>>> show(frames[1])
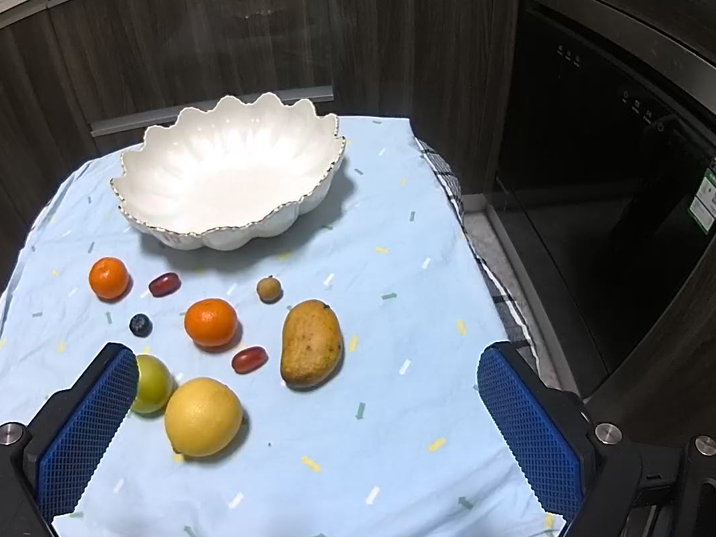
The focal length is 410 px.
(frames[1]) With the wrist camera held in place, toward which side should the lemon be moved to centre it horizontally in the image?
right

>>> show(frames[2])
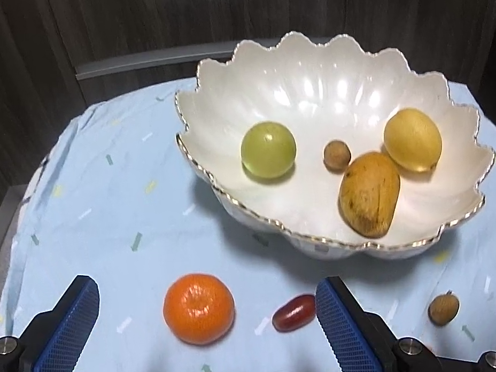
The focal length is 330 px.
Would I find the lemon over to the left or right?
right

